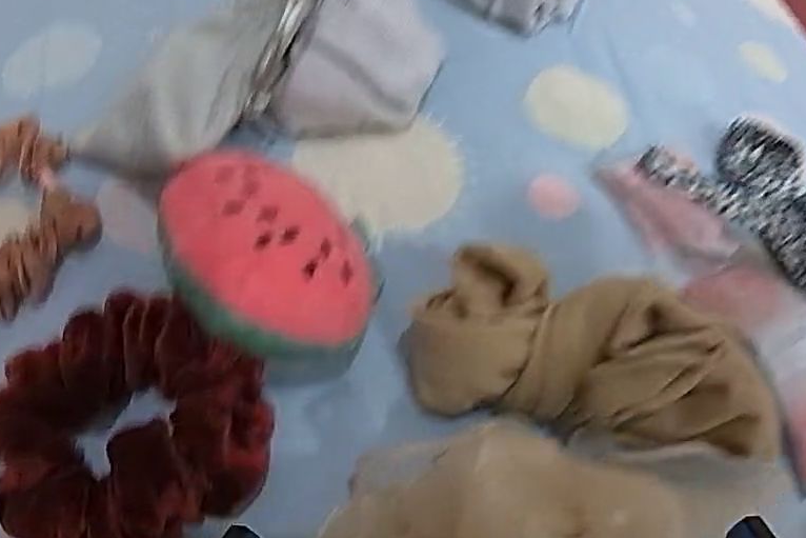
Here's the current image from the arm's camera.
the beige cloth at x=626, y=359 aperture needed (inches): 1.6
